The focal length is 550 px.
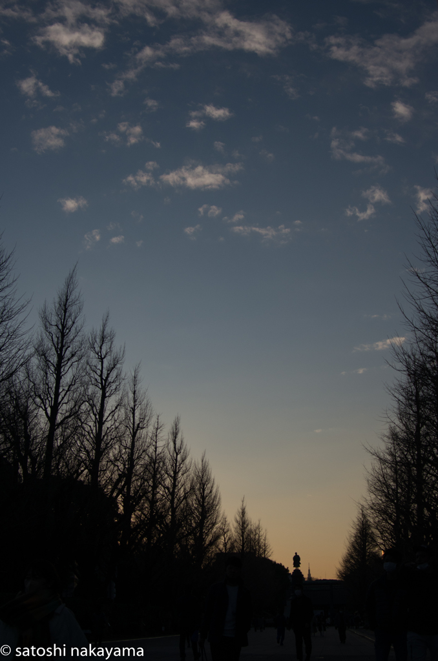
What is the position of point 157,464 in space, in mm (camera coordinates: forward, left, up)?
(31547, 3530, -7671)

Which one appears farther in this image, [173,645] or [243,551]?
[243,551]

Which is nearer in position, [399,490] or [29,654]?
[29,654]

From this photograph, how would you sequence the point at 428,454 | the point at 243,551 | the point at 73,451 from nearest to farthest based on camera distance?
the point at 428,454, the point at 73,451, the point at 243,551

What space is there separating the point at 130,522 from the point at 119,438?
4.10 m

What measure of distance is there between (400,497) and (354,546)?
33.9 metres

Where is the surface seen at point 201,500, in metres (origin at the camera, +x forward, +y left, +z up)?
(38.69, 1.20, -11.95)

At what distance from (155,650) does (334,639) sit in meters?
18.2

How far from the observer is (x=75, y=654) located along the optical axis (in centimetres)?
287

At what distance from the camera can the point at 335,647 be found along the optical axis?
69.1 ft

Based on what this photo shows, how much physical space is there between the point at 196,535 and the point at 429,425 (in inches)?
937

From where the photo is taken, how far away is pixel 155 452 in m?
32.1

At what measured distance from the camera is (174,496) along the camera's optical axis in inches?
1315

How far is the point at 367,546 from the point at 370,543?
1087cm

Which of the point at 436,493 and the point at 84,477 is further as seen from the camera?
the point at 84,477

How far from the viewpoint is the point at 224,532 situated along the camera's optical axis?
141 ft

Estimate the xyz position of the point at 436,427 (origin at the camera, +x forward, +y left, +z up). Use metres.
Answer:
(16.44, -6.48, -2.90)

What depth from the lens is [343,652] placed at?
1731 centimetres

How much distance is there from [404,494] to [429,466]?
4.63 m

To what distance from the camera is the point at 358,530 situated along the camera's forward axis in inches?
2112

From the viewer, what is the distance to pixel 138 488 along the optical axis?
84.7 feet

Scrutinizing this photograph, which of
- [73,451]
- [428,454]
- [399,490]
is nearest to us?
[428,454]

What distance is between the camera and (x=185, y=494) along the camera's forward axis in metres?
33.8
